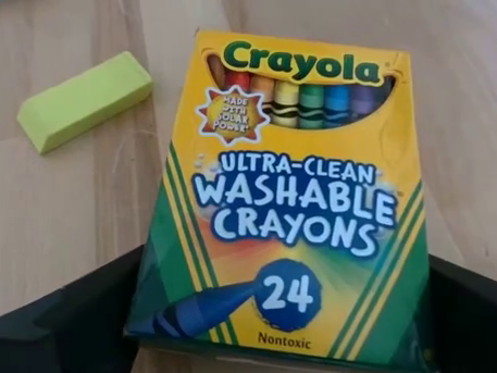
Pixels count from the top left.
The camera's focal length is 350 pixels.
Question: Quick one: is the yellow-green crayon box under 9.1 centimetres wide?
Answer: yes

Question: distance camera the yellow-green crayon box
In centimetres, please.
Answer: That's 8.3 centimetres.

